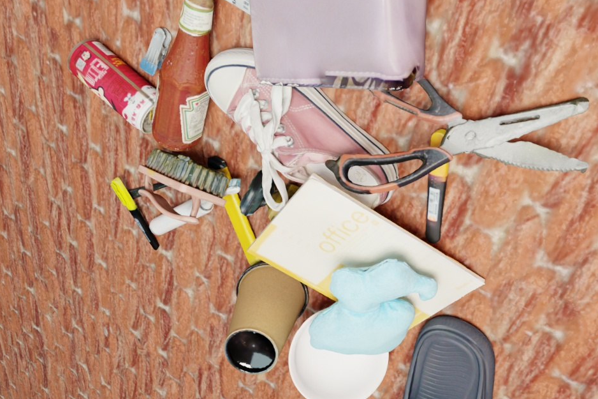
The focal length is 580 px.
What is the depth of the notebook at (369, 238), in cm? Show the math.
Edges: (280, 211), (441, 310)
True size across the view ≈ 19.6 cm
Size in the image = √((441 - 280)² + (310 - 211)²) = 189 px
Distance = focal length × true size / size in the image = 580 × 19.6 / 189 = 60.1 cm
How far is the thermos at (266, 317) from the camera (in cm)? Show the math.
Edges: (284, 273), (233, 366)
True size across the view ≈ 12.7 cm
Size in the image = √((284 - 233)² + (366 - 273)²) = 106 px
Distance = focal length × true size / size in the image = 580 × 12.7 / 106 = 69.5 cm
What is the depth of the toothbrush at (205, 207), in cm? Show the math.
Edges: (150, 229), (239, 187)
True size across the view ≈ 12.8 cm
Size in the image = √((239 - 150)² + (229 - 187)²) = 98 px
Distance = focal length × true size / size in the image = 580 × 12.8 / 98 = 75.8 cm
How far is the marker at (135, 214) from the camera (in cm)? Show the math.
Edges: (113, 179), (159, 245)
True size across the view ≈ 11.8 cm
Size in the image = √((159 - 113)² + (245 - 179)²) = 80 px
Distance = focal length × true size / size in the image = 580 × 11.8 / 80 = 85.5 cm
